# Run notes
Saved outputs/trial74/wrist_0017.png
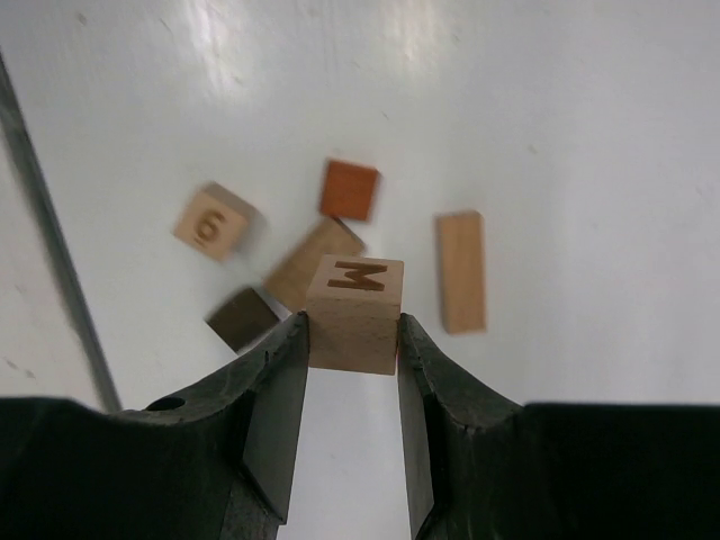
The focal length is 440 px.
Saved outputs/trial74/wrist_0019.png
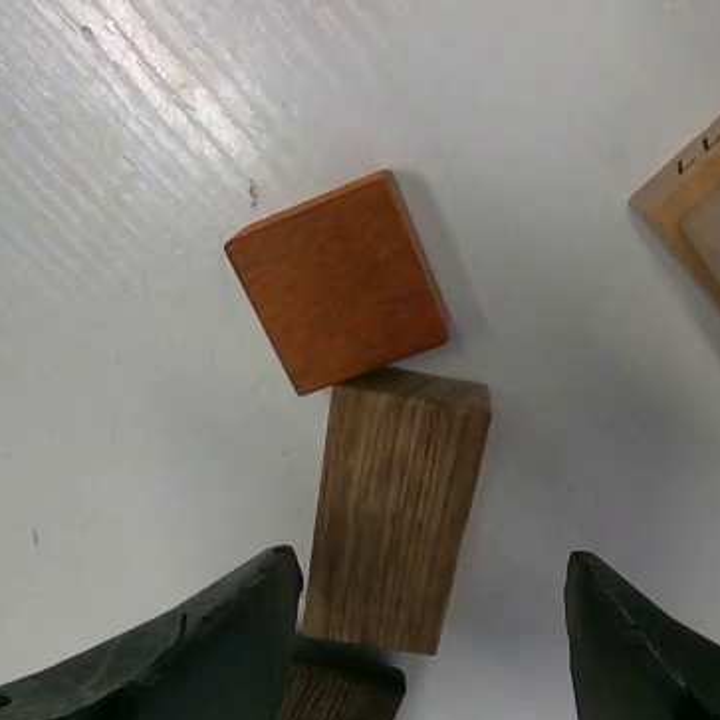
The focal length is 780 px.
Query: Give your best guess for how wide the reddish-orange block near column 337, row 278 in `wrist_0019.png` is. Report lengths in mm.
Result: 31 millimetres
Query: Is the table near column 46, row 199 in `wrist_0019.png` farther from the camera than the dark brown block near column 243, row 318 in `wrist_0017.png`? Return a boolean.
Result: False
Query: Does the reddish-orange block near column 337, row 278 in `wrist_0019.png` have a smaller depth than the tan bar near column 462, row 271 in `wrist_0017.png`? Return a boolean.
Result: True
